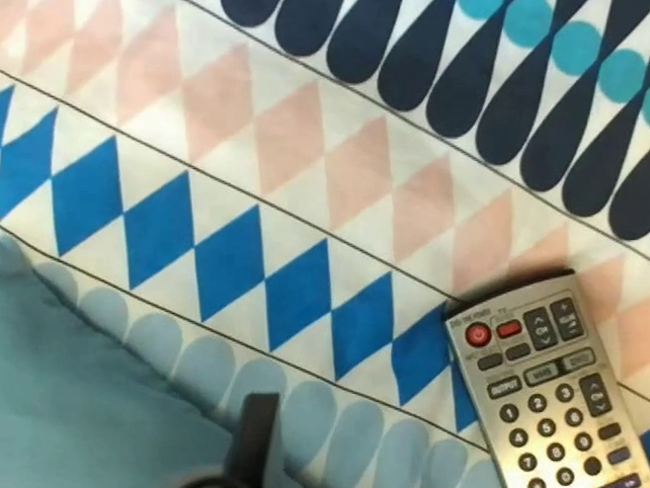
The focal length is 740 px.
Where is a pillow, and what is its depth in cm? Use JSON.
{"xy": [21, 419], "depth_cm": 20.4}
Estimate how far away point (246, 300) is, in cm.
24.6
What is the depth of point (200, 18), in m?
0.233
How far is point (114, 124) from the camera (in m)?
0.236
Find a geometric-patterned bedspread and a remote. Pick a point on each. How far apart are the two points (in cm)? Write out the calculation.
Geometric-patterned bedspread: at (278, 141), depth ≈ 24.0 cm
Remote: at (562, 437), depth ≈ 26.0 cm
Offset in the image plane ≈ 13.9 cm
Depth offset = 26.0 - 24.0 = 2.0 cm
Total distance = sqrt(offset in the image plane^2 + depth offset^2) = sqrt(13.9^2 + 2.0^2) = 14.0 cm
